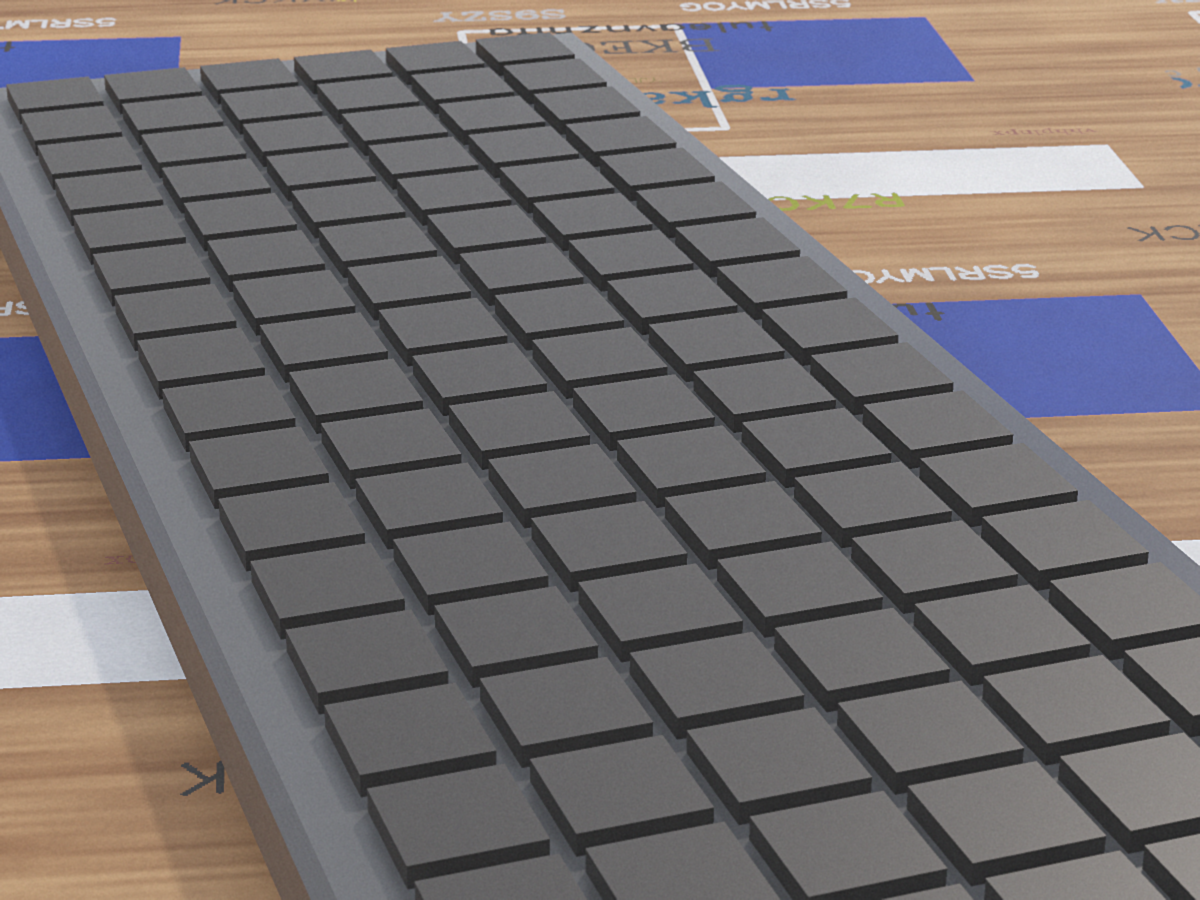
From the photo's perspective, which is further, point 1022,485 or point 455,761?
point 1022,485

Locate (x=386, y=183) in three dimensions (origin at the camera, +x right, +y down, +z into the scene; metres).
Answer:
(-0.038, -0.048, 0.488)

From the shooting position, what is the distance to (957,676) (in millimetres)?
331

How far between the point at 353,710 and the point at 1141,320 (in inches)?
7.94

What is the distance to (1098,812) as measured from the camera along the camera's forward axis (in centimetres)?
30.2

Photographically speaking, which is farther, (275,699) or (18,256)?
(18,256)

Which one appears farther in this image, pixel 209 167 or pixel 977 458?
pixel 209 167

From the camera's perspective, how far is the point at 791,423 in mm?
390

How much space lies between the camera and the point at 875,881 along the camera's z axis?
11.29 inches

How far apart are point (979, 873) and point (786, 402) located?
11.8 centimetres

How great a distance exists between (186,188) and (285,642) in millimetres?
158

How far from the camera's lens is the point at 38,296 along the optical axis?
447 millimetres

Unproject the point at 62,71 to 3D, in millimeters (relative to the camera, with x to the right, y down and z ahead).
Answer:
(-116, -82, 591)

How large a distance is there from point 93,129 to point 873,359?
0.559 feet

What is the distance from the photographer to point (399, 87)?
20.80 inches

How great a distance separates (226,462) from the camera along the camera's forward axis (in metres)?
0.38

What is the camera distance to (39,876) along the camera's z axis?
0.32m
